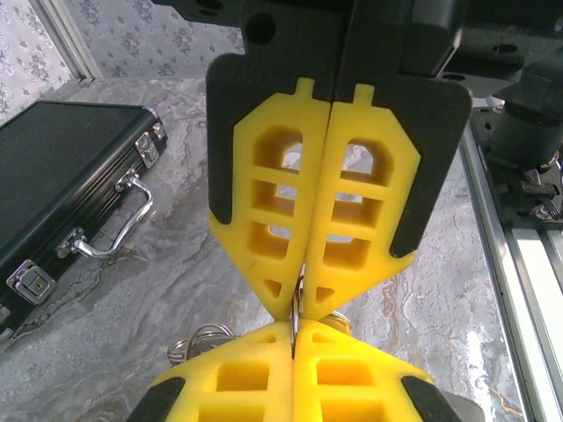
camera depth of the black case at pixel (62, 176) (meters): 0.359
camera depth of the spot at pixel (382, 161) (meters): 0.076
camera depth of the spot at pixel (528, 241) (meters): 0.315
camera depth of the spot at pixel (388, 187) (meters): 0.074
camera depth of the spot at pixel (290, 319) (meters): 0.095
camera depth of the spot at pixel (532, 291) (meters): 0.282
